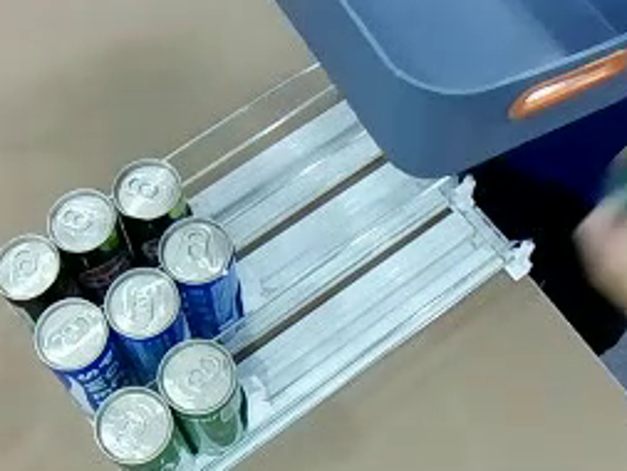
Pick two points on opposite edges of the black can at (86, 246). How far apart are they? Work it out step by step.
True size ≈ 4.9 cm
Endpoints: (62, 258), (122, 230)
Size in pixels = √((122 − 62)² + (258 − 230)²) = 66 px
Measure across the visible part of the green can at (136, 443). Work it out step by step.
True size ≈ 4.8 cm
Endpoints: (117, 463), (170, 411)
Size in pixels = √((170 − 117)² + (463 − 411)²) = 74 px
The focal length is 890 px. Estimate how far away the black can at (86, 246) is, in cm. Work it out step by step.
Distance from the camera = focal length × true size ÷ size in pixels = 890 × 4.9 ÷ 66 = 66.1 cm
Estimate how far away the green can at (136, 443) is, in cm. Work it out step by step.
Distance from the camera = focal length × true size ÷ size in pixels = 890 × 4.8 ÷ 74 = 57.7 cm
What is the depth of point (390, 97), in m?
0.442
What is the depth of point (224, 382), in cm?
57.9
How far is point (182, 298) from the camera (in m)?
0.633
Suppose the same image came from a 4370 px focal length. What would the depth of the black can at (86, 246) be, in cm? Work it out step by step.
Distance from the camera = focal length × true size ÷ size in pixels = 4370 × 4.9 ÷ 66 = 324.4 cm
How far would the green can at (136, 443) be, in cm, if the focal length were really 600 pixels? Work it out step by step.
Distance from the camera = focal length × true size ÷ size in pixels = 600 × 4.8 ÷ 74 = 38.9 cm
